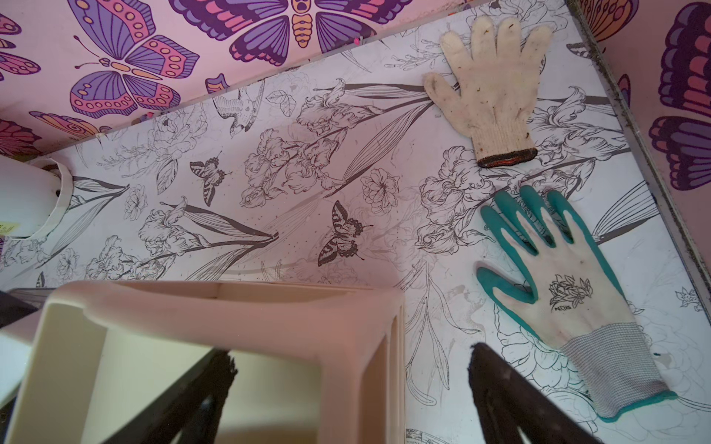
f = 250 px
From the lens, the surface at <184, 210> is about 0.436 m away.
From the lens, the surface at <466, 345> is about 0.291 m away.
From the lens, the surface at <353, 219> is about 0.358 m away.
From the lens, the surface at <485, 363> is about 0.085 m away.
